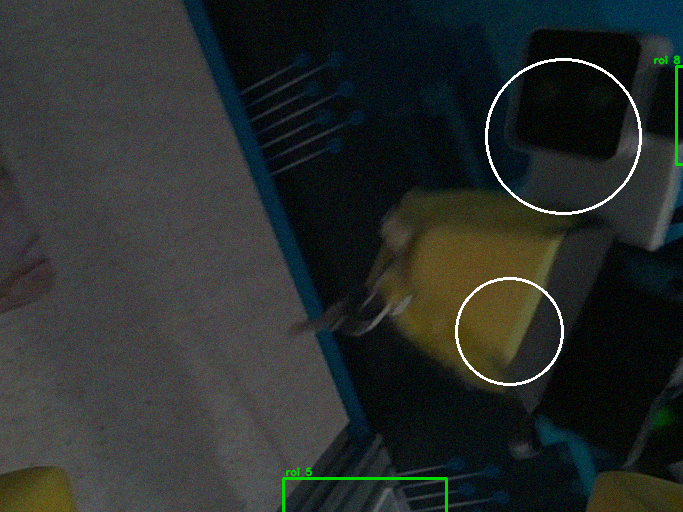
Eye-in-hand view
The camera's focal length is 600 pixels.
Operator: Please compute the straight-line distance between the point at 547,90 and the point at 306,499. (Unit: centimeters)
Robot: 50.4 cm
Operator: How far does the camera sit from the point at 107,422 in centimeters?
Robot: 41.1 cm
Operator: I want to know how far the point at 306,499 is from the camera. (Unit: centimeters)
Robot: 59.5 cm
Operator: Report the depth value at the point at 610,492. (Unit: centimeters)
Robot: 8.6 cm
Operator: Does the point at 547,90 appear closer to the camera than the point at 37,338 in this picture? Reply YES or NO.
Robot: YES
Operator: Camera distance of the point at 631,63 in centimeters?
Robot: 19.1 cm
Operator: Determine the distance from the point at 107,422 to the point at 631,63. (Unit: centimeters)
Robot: 38.2 cm
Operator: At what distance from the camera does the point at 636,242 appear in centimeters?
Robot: 20.6 cm
